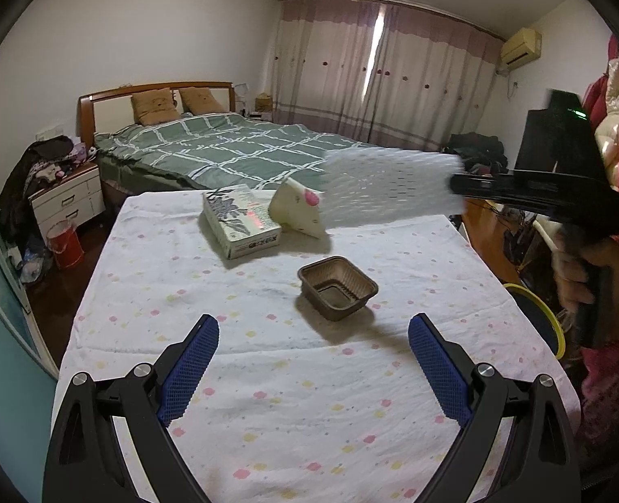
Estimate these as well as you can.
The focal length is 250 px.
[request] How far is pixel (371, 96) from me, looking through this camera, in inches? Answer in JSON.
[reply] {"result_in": 99.7}
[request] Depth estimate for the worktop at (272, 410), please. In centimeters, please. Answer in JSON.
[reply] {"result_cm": 15.9}
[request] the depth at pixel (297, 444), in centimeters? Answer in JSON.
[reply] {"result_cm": 13.9}
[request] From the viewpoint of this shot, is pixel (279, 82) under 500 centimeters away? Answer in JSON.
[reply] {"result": true}
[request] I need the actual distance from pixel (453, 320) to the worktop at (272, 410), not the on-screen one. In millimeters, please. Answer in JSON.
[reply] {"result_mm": 234}
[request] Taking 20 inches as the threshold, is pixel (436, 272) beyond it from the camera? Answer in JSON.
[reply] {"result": false}
